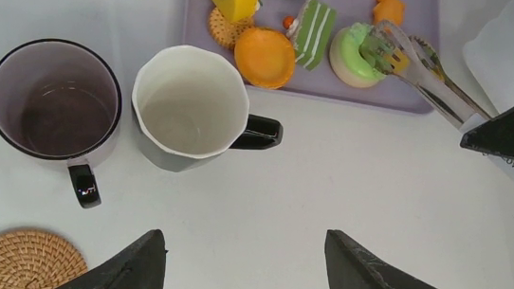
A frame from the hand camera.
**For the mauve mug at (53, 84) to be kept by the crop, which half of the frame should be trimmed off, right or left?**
right

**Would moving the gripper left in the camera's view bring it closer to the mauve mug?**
yes

